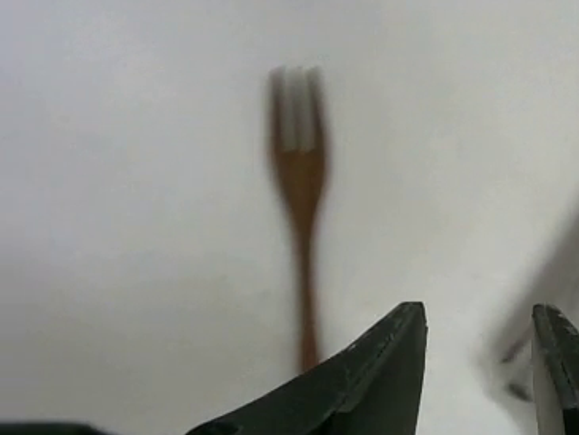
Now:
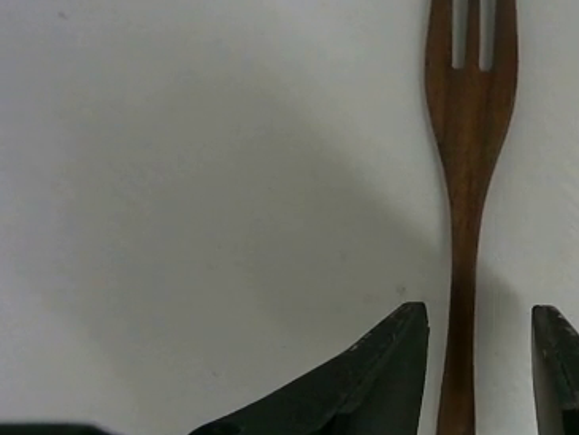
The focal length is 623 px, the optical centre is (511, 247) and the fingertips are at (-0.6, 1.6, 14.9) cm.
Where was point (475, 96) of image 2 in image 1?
[302, 166]
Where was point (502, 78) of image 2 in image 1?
[319, 154]
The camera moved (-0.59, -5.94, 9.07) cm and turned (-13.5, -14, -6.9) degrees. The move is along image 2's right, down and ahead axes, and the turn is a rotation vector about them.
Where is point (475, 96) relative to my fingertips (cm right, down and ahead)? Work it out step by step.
Same point in image 1: (302, 166)
Lens distortion: small
Without the rotation = (302, 166) rotated by (13.5, 14, 6.9) degrees = (474, 0)
Disparity in y = 0 − 96 = -96 px
Pixels from centre = 0 − 247 = -247 px
Depth = (focal length × move down − pixels from centre × move ahead) / disparity = (623 × (-5.94) − (-247) × 9.07) / (-96) = (-3700.62 − (-2240.29)) / (-96) = -1460.33 / (-96) = 15.2 cm
Right of the camera = (x − centre x) × depth / focal length = (475 − 511) × 15.2 / 623 = -0.9 cm
Down from the camera = (y − centre y) × depth / focal length = (96 − 247) × 15.2 / 623 = -3.7 cm
From the fingertips = (right, down, depth) − fingertips = (-0.9, -3.7, 15.2) − (-0.6, 1.6, 14.9) = (-0.3, -5.3, 0.3) cm
Between the fingers? no
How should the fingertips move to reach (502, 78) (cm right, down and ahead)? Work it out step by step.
Same point in image 1: (319, 154)
Lens distortion: small
Without the rotation = (319, 154) rotated by (13.5, 14, 6.9) degrees = (492, -12)
Disparity in y = -12 − 78 = -90 px
Pixels from centre = -12 − 247 = -259 px
Depth = (focal length × move down − pixels from centre × move ahead) / disparity = (623 × (-5.94) − (-259) × 9.07) / (-90) = (-3700.62 − (-2349.13)) / (-90) = -1351.49 / (-90) = 15.0 cm
Right of the camera = (x − centre x) × depth / focal length = (502 − 511) × 15.0 / 623 = -0.2 cm
Down from the camera = (y − centre y) × depth / focal length = (78 − 247) × 15.0 / 623 = -4.1 cm
From the fingertips = (right, down, depth) − fingertips = (-0.2, -4.1, 15.0) − (-0.6, 1.6, 14.9) = (0.4, -5.7, 0.1) cm
Between the fingers? no
